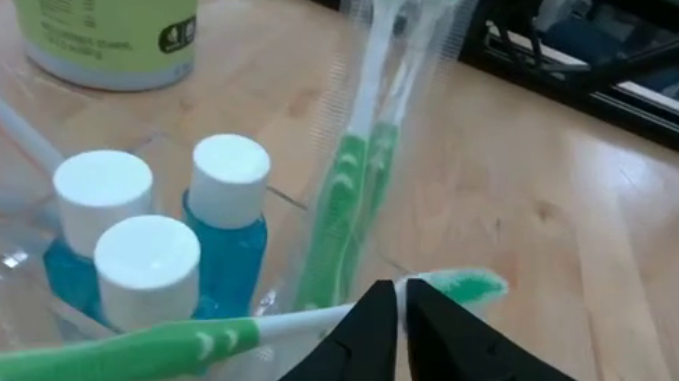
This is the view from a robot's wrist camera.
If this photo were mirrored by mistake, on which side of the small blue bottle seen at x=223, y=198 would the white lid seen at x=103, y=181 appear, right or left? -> Right.
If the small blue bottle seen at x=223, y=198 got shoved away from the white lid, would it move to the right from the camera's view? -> Yes.
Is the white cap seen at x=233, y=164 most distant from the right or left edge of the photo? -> Right.
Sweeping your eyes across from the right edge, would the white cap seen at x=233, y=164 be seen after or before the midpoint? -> After.
